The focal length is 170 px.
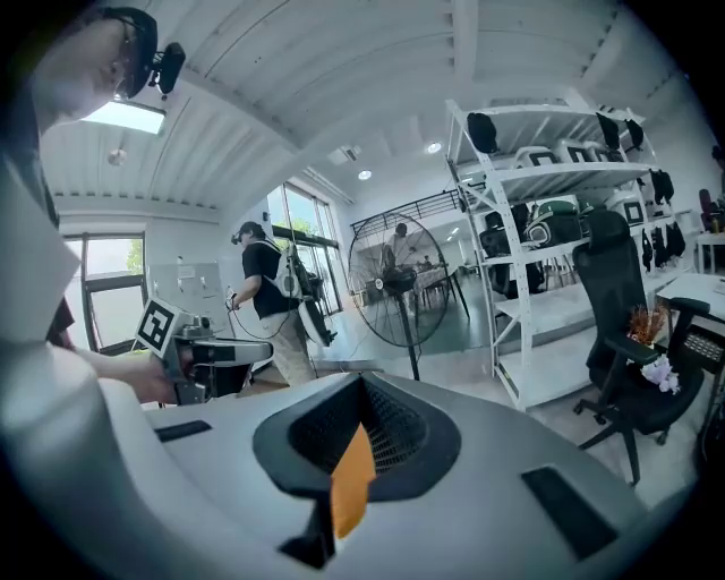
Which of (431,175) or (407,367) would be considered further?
(431,175)

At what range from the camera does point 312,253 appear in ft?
17.255

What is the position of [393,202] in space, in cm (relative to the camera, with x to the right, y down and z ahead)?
(137.3, -365.9, 674.0)

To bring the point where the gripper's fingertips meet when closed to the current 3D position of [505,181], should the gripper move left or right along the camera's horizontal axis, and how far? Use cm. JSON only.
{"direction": "right", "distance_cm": 74.6}

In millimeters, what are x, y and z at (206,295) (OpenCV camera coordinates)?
(-1948, 82, 1731)

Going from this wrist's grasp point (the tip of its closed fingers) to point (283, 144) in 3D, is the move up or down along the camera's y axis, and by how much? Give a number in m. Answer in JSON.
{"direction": "up", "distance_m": 1.597}

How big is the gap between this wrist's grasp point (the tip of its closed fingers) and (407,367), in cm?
168.5

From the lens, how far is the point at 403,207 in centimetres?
677.0

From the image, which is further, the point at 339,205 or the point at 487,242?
the point at 339,205

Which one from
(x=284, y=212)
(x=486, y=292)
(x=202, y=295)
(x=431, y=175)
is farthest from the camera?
(x=431, y=175)

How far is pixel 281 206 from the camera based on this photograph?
14.178 ft

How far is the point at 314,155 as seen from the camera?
1635 mm

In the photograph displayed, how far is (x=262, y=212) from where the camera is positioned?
10.979 ft

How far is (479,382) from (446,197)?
7.039 m

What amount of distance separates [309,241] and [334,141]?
13.030 ft

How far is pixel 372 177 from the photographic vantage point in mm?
6510

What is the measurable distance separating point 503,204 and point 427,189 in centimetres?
687.4

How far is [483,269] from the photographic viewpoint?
119.4 centimetres

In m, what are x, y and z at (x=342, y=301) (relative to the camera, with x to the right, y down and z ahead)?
(-0.674, 0.486, 6.193)

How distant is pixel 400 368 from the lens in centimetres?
158.6

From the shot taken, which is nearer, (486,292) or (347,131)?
(486,292)

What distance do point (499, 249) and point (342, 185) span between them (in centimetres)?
694.2

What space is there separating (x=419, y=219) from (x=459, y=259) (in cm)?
231.0

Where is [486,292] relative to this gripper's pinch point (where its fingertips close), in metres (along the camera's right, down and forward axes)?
(1.020, -0.019, 1.100)

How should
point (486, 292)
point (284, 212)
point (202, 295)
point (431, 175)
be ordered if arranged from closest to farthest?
point (486, 292) → point (202, 295) → point (284, 212) → point (431, 175)

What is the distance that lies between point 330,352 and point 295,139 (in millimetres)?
2653

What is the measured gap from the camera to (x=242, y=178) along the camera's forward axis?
73.06 inches
